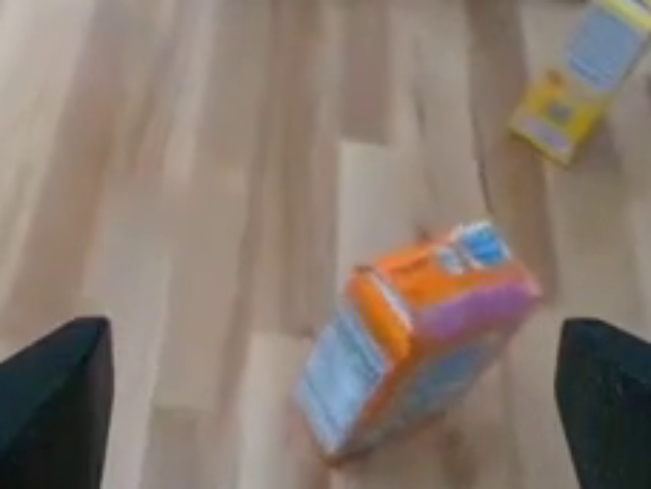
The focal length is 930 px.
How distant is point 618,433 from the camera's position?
9.5 cm

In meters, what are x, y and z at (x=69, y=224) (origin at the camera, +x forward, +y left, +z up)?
(0.492, 0.139, 0.011)

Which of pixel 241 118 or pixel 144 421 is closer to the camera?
pixel 144 421

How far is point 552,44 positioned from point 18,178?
0.393 meters

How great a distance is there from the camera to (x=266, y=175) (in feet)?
1.786

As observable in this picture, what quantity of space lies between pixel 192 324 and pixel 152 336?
0.072 ft

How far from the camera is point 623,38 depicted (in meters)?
0.521

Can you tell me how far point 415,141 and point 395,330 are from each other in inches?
9.98

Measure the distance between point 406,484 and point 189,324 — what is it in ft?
0.436

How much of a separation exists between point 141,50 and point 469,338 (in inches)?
12.29

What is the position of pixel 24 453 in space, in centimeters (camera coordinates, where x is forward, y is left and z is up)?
(7.6, 2.5, -1.7)

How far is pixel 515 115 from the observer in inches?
23.56

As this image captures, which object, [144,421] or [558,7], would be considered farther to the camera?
[558,7]

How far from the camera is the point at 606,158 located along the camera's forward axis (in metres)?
0.619

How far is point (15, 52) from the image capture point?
1.822 feet

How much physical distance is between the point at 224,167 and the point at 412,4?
0.220m

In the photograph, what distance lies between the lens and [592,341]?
10.2 cm

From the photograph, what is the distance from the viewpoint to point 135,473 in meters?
0.422

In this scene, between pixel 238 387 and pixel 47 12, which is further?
pixel 47 12

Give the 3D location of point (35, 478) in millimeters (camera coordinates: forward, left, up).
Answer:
(80, 25, -20)

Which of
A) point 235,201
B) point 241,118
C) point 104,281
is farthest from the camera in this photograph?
point 241,118

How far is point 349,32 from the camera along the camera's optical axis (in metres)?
0.635

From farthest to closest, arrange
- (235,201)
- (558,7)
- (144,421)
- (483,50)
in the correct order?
(558,7), (483,50), (235,201), (144,421)
